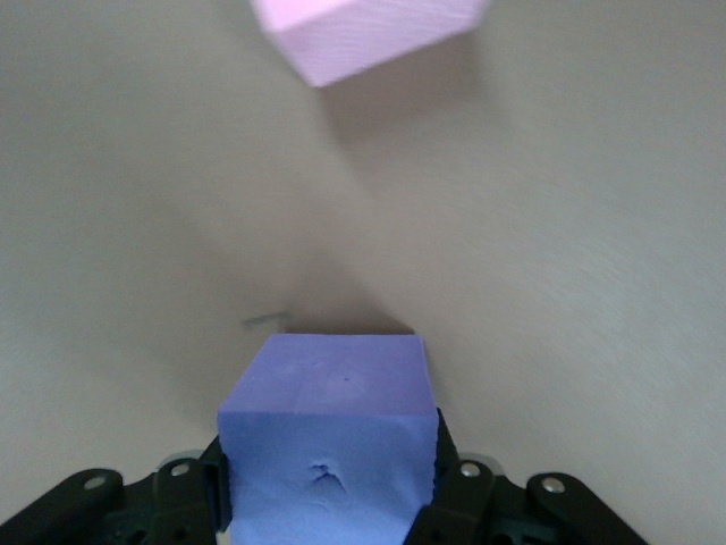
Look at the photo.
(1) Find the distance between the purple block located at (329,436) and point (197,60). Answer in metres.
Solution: approximately 0.137 m
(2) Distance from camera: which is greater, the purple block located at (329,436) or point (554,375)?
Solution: point (554,375)
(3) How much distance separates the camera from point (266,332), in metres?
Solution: approximately 0.177 m
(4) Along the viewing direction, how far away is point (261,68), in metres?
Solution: approximately 0.157 m
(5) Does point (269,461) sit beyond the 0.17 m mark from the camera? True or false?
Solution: false
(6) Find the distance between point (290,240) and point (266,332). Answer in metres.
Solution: approximately 0.039 m
